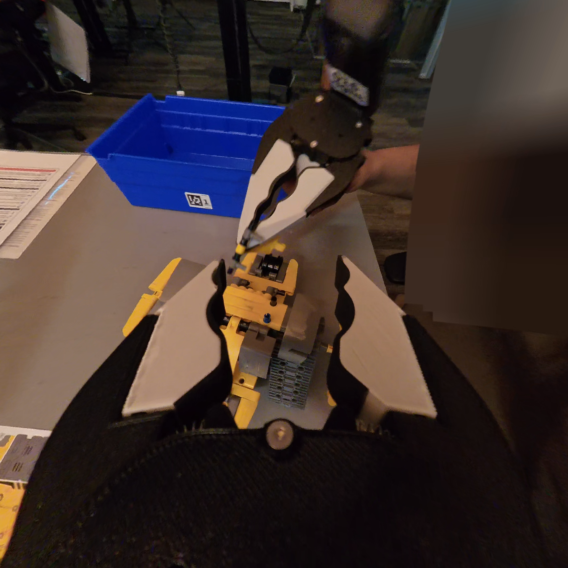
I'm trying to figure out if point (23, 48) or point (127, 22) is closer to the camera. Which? It looks like point (23, 48) is nearer.
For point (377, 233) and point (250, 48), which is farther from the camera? Point (250, 48), it's more distant.
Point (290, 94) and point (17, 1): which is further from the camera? Point (290, 94) is the more distant one.
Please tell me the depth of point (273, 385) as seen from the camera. That's 0.22 m.
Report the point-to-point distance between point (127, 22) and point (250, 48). 1.66 m or so.
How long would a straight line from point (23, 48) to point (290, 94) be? approx 2.02 m
